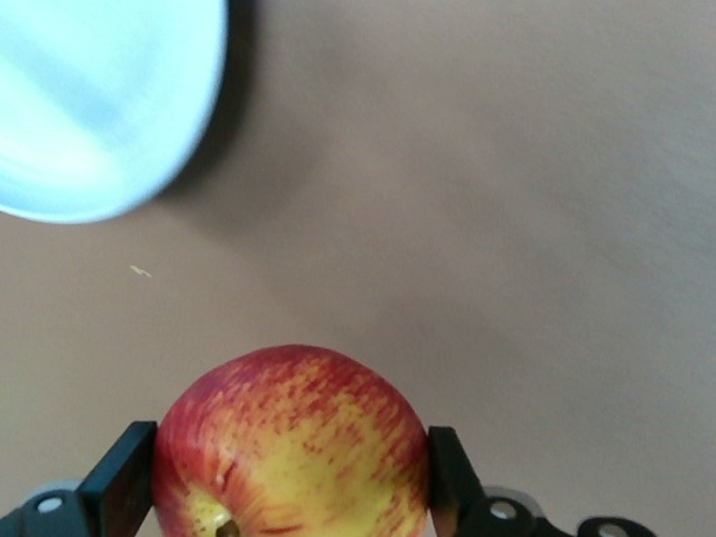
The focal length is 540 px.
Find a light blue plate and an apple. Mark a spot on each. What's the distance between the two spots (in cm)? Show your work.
Light blue plate: pixel (53, 53), depth ≈ 22.9 cm
Apple: pixel (289, 454), depth ≈ 11.4 cm
Offset in the image plane ≈ 17.0 cm
Depth offset = 22.9 − 11.4 = 11.5 cm
Total distance = √(offset in the image plane² + depth offset²) = √(17.0² + 11.5²) = 20.5 cm
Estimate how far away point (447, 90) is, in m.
0.208
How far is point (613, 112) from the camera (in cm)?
19.9
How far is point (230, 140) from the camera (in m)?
0.238
